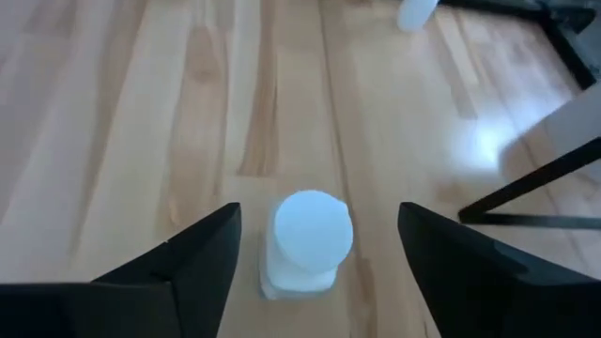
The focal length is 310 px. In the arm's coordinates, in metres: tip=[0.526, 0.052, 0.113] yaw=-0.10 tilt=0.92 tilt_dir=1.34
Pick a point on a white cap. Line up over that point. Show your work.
White cap: at (312, 220)
Spot straight below the gripper: (306, 250)
Error right in the image ≈ 0.003 m
Error up in the image ≈ 0.014 m
Image right, in the arm's axes = (cos(yaw), sin(yaw)) = (cos(-0.10), sin(-0.10)) = (0.995, -0.100)
Image up, in the arm's axes = (-sin(yaw), cos(yaw)) = (0.100, 0.995)
Move = error right × image right + error up × image up = 0.003 × (0.995, -0.100) + 0.014 × (0.100, 0.995) = (0.004, 0.014) m
New position = tip + move = (0.526, 0.052) + (0.004, 0.014) = (0.530, 0.066) m
Distance to move = √(0.004² + 0.014²) = 0.015 m
Lined up before the move (within 0.02 m)? 0.015 < 0.02, so yes
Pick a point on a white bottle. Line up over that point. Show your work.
White bottle: at (418, 17)
Spot straight below the gripper: (306, 250)
Error right in the image ≈ 0.156 m
Error up in the image ≈ 0.313 m
Image right, in the arm's axes = (cos(yaw), sin(yaw)) = (cos(-0.10), sin(-0.10)) = (0.995, -0.100)
Image up, in the arm's axes = (-sin(yaw), cos(yaw)) = (0.100, 0.995)
Move = error right × image right + error up × image up = 0.156 × (0.995, -0.100) + 0.313 × (0.100, 0.995) = (0.187, 0.296) m
New position = tip + move = (0.526, 0.052) + (0.187, 0.296) = (0.713, 0.348) m
Distance to move = √(0.187² + 0.296²) = 0.350 m
Lined up before the move (within 0.02 m)? 0.350 ≥ 0.02, so no
